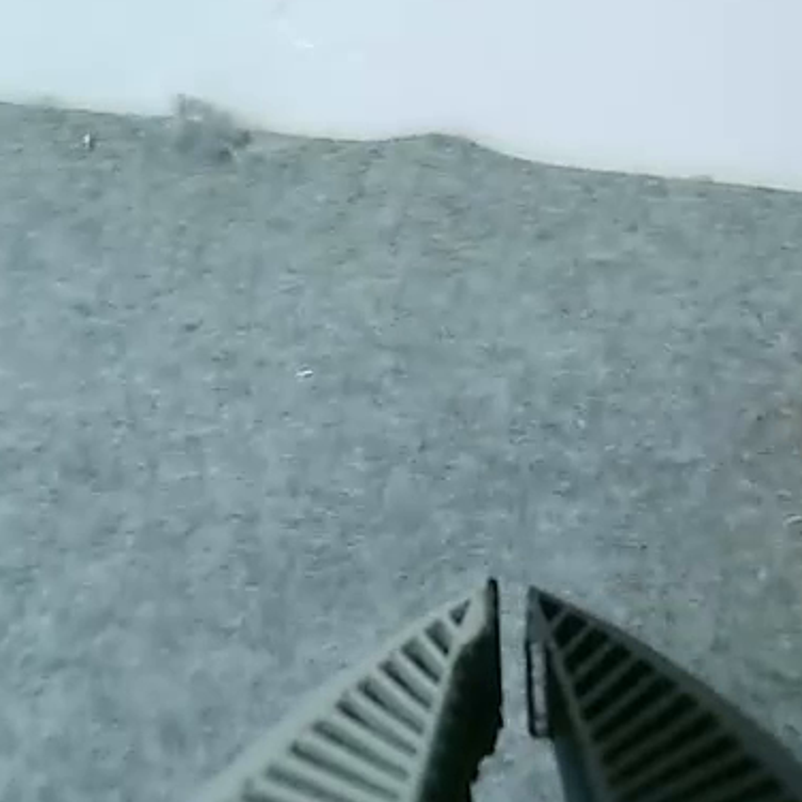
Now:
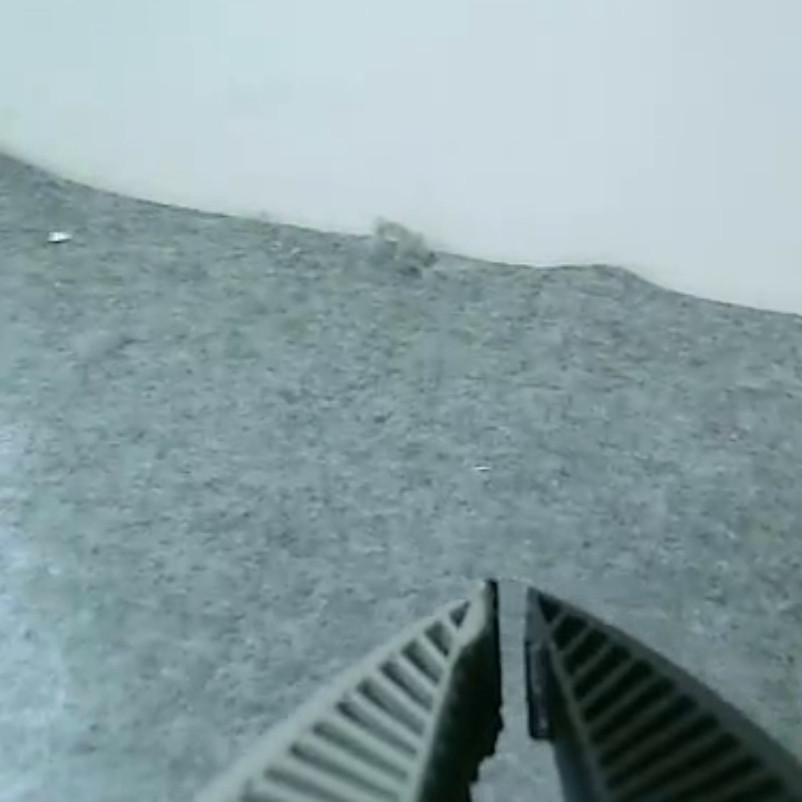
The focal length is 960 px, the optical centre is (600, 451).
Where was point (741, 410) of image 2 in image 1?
[591, 285]
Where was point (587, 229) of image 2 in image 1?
[421, 93]
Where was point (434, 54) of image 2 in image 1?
out of view
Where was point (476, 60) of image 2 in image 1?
out of view
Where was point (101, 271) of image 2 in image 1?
out of view
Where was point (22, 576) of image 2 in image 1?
out of view
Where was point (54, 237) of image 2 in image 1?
out of view
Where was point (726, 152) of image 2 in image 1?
out of view
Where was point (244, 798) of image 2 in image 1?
on the gripper
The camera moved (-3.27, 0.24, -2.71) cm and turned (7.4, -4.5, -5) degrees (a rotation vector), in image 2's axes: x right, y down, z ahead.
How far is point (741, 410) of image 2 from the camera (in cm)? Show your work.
Same point in image 1: (591, 285)
Lens distortion: small
Corrected for the turn = (591, 285) rotated by (-7.4, 4.5, 5) degrees = (675, 413)
Parallax in x = 675 - 741 = -66 px
Pixels from centre = 675 - 600 = 75 px
Depth = (focal length * move right - pixels from centre * move ahead) / parallax = (960 * (-3.27) - 75 * (-2.71)) / (-66) = (-3139.2 - (-203.25)) / (-66) = -2935.95 / (-66) = 44.5 cm
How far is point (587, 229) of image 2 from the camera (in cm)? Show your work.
Same point in image 1: (421, 93)
Lens distortion: small
Corrected for the turn = (421, 93) rotated by (-7.4, 4.5, 5) degrees = (528, 221)
Parallax in x = 528 - 587 = -59 px
Pixels from centre = 528 - 600 = -72 px
Depth = (focal length * move right - pixels from centre * move ahead) / parallax = (960 * (-3.27) - (-72) * (-2.71)) / (-59) = (-3139.2 - 195.12) / (-59) = -3334.32 / (-59) = 56.5 cm
